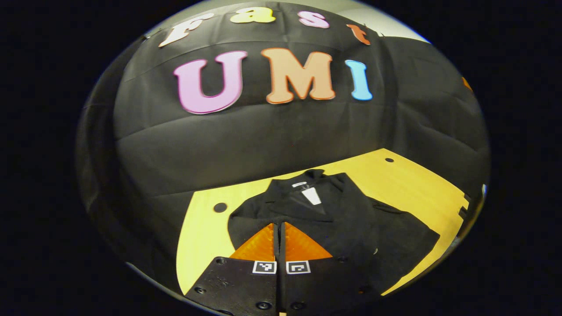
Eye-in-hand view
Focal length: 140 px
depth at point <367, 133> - 71.6 centimeters
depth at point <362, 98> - 60.4 centimeters
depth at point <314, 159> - 67.5 centimeters
